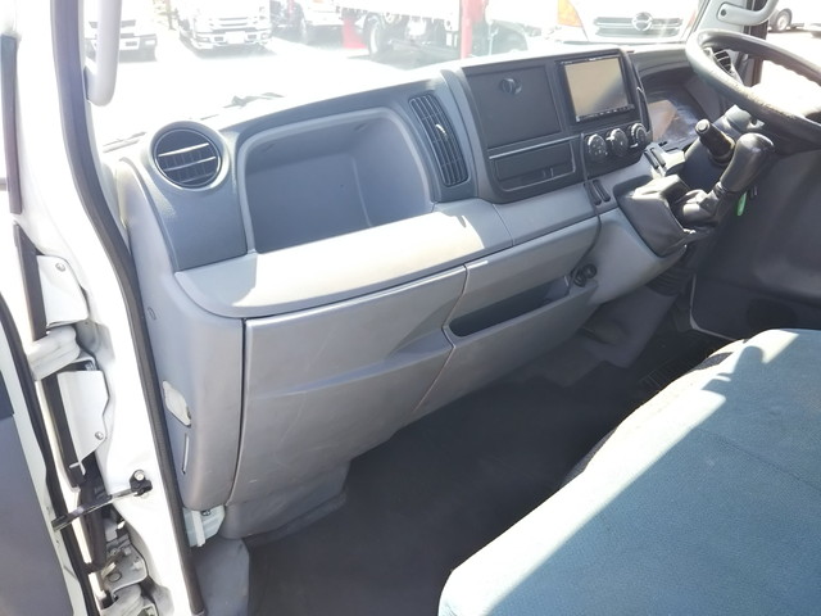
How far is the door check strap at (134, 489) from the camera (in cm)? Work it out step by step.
Endpoints: (55, 531), (146, 476)
True size ≈ 11.8 cm
Size in pixels = √((146 - 55)² + (531 - 476)²) = 106 px
Focal length ≈ 710 px
Depth = focal length · true size / size in pixels = 710 · 11.8 / 106 = 79.0 cm
